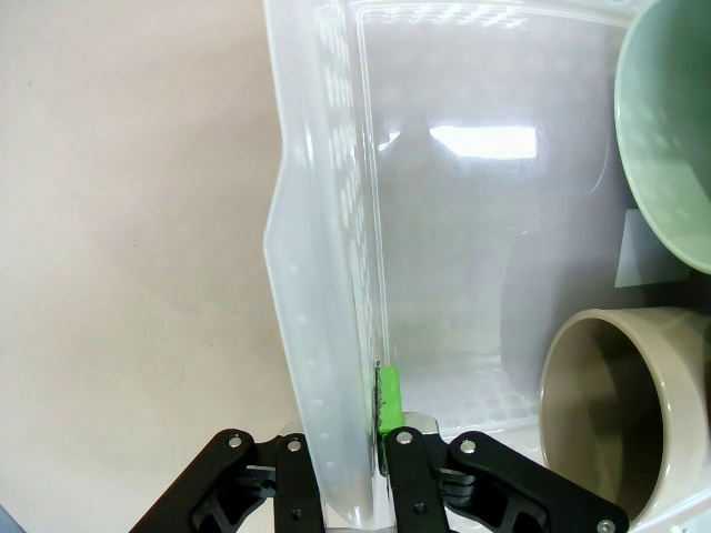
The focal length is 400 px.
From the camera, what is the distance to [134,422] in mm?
200

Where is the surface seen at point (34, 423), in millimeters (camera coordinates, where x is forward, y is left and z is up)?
(206, 218, -104)

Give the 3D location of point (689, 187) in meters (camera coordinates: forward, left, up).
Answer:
(0.145, -0.170, 0.044)

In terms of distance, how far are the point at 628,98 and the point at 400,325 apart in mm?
148

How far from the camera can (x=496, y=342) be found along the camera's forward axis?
0.173 m

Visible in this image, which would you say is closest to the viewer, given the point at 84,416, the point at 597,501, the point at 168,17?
the point at 597,501

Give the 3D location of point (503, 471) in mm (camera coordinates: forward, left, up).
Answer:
(87, -39, -49)

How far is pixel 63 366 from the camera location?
0.185m

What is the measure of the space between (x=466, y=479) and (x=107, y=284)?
0.552ft

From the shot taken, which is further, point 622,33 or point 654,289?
point 654,289

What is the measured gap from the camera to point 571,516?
0.072m

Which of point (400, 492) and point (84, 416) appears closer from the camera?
point (400, 492)

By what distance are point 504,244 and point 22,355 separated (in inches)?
10.56

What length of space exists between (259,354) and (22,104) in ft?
0.558

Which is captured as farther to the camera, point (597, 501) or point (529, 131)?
point (529, 131)

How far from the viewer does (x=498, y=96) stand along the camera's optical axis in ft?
0.454

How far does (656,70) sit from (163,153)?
224 mm

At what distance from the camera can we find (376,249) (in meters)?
0.161

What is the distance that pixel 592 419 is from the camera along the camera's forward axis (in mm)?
160

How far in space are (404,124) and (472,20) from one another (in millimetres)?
50

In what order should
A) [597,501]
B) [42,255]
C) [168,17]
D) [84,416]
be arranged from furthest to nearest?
1. [84,416]
2. [42,255]
3. [168,17]
4. [597,501]

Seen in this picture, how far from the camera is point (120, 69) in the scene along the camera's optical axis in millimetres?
132

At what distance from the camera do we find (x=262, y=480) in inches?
3.78
